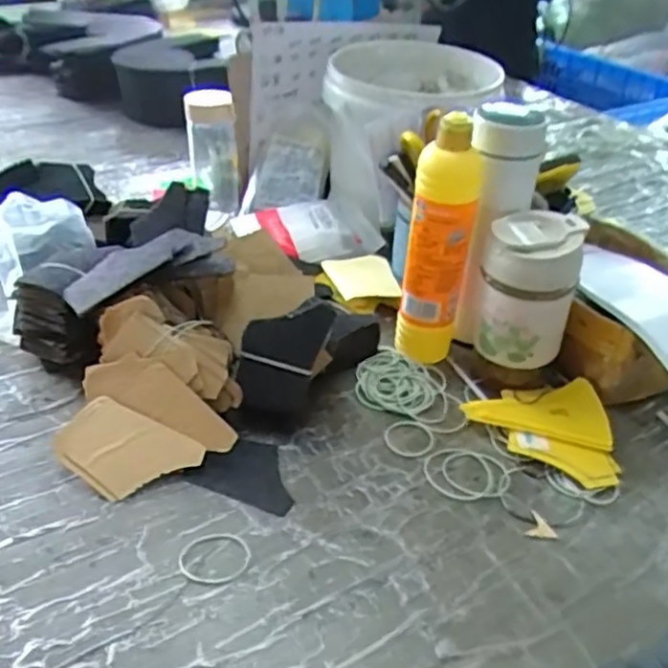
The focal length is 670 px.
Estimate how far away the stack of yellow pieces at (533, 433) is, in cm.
57.8
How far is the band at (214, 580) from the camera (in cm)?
47.4
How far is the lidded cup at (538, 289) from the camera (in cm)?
60.0
